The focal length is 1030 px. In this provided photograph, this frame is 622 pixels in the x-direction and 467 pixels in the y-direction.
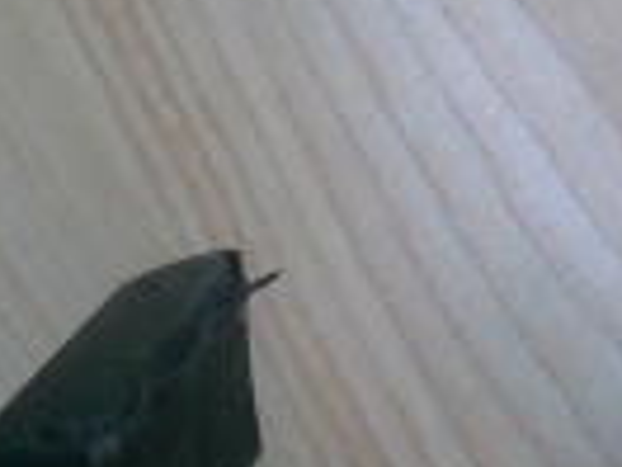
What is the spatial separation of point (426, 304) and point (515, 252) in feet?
0.052

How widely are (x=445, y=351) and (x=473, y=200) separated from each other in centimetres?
2.4

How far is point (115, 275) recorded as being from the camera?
0.539 feet

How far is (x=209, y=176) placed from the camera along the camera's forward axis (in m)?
0.167

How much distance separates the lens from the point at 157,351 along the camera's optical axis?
83 mm

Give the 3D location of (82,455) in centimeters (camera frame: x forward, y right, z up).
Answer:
(6.9, -1.4, -1.4)

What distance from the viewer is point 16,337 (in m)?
0.164

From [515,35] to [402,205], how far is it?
3.5 centimetres

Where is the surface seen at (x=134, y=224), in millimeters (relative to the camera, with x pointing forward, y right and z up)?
(166, -26, 1)

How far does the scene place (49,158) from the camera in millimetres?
173

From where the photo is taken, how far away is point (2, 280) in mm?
167

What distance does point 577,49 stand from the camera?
0.164 m

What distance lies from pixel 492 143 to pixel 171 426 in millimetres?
94

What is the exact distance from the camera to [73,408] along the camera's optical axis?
0.245 feet

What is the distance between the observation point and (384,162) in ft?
0.534

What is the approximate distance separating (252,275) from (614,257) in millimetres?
56

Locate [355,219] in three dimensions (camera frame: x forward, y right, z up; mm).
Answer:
(161, 8, 2)
